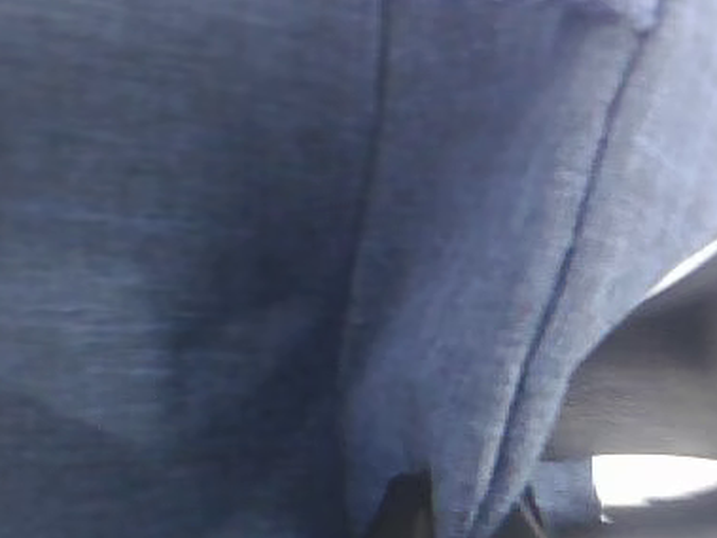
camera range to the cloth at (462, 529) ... 10.0 centimeters
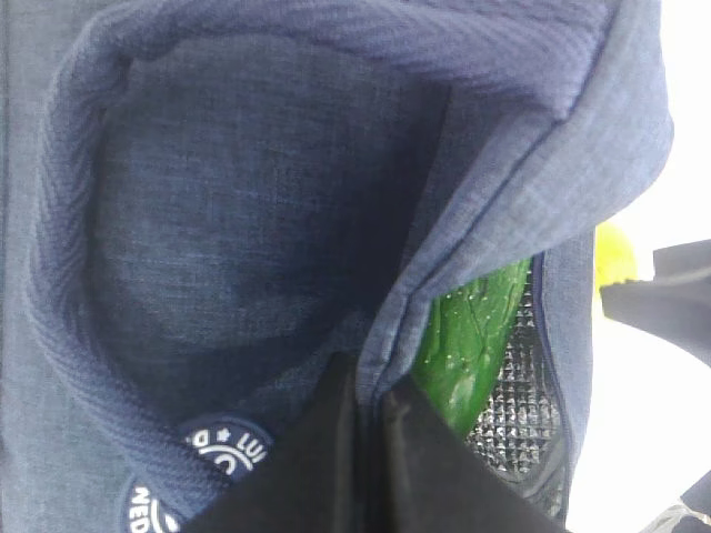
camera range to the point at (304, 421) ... 8.8 centimeters
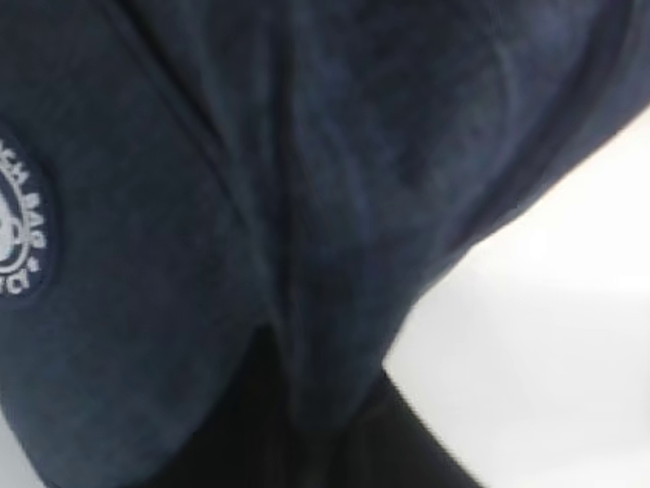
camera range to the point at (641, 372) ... 29.5 centimeters
